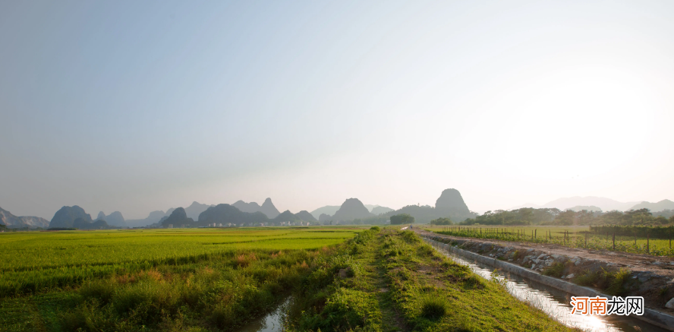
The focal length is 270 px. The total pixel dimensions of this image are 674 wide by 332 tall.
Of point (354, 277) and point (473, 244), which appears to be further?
point (473, 244)

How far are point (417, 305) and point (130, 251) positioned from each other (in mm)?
16577

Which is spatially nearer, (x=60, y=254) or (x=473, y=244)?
(x=60, y=254)

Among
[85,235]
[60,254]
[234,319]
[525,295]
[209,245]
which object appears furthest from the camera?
[85,235]

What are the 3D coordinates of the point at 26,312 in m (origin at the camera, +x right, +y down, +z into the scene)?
(-7.69, 3.63, 6.77)

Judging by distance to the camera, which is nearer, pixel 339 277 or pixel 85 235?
pixel 339 277

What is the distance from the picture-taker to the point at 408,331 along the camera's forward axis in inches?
205

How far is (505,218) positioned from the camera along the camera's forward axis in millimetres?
71250

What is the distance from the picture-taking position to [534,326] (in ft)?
16.9

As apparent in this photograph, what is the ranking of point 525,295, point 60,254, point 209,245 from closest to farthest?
point 525,295, point 60,254, point 209,245

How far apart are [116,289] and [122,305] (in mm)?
809

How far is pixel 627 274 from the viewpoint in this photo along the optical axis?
8375 mm

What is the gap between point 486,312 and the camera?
5.93m

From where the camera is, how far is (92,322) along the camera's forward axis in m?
6.02

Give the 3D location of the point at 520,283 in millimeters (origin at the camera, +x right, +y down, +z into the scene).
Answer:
(7498, 4812, 11164)

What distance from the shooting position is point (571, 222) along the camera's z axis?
59.6 m

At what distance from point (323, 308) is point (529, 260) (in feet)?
39.5

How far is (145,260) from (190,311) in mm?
7369

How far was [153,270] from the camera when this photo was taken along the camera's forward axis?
10711mm

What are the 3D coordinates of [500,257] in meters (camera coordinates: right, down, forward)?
(9.71, 5.41, 16.20)

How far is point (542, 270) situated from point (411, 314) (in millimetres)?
9655

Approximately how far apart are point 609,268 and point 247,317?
1186 cm

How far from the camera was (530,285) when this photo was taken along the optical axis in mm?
10875
